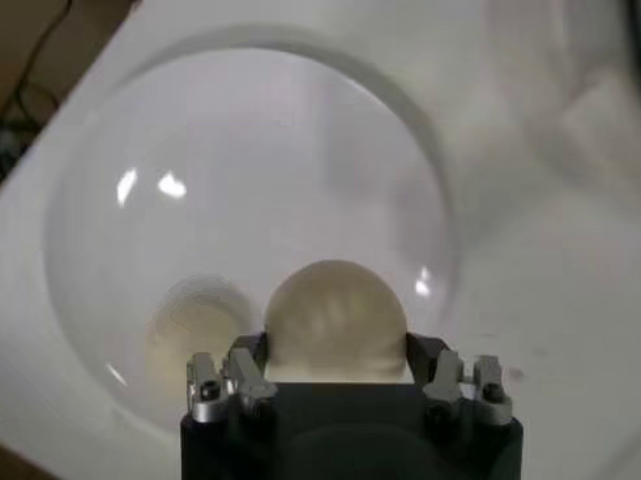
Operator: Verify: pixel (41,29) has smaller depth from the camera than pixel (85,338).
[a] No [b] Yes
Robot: [a] No
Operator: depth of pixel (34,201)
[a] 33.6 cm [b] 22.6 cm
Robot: [a] 33.6 cm
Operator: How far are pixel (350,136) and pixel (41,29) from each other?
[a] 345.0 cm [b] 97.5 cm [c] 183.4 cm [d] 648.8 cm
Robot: [b] 97.5 cm
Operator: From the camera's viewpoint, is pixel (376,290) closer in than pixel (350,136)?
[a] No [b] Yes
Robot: [b] Yes
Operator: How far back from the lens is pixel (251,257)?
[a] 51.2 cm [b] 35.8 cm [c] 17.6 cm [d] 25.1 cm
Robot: [b] 35.8 cm
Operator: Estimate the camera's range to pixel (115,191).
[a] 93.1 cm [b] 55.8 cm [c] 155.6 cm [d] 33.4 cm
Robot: [d] 33.4 cm
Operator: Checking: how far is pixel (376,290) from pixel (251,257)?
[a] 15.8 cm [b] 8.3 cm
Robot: [a] 15.8 cm
